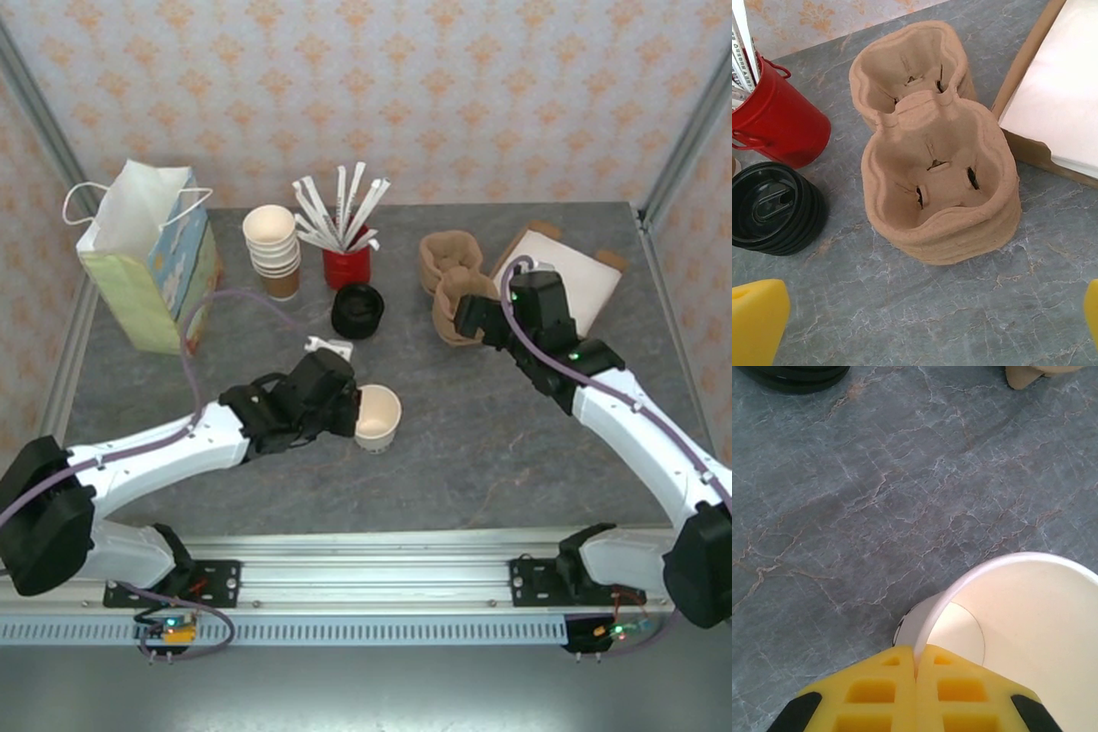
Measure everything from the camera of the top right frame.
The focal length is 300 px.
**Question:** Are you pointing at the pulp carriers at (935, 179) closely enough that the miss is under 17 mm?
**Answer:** no

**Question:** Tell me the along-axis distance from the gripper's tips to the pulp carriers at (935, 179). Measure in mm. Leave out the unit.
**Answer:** 154

